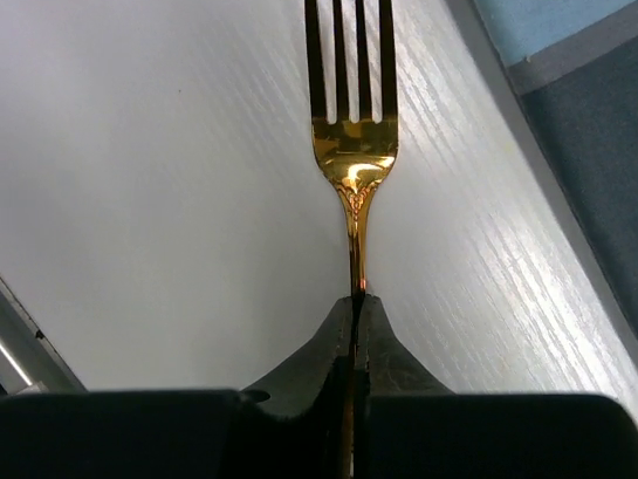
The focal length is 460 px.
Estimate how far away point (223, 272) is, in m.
0.146
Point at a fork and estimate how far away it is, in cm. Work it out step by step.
Location: (355, 151)
Opposite edges: (312, 132), (397, 127)
Size in pixels = √((397 − 312)² + (132 − 127)²) = 85 px
Real size ≈ 2.5 cm
Depth = focal length × real size / size in pixels = 460 × 2.5 / 85 = 13.5 cm
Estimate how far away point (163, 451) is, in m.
0.031
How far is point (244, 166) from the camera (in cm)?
14.0
